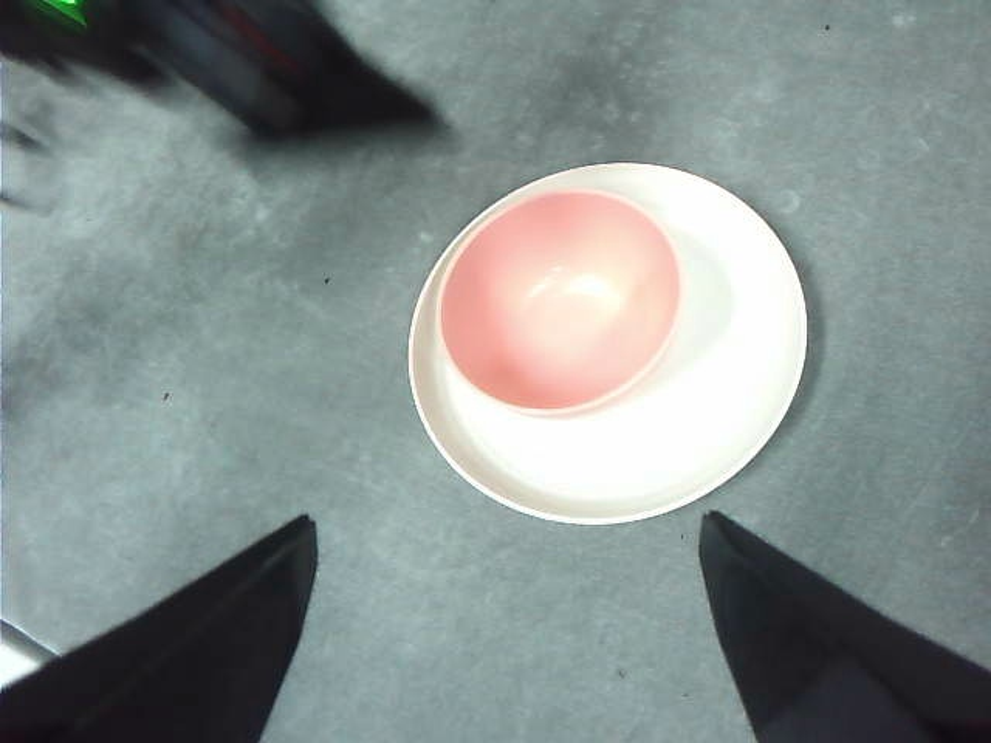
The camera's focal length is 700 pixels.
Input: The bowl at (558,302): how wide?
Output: 12.0 centimeters
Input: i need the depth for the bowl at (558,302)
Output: 40.0 centimeters
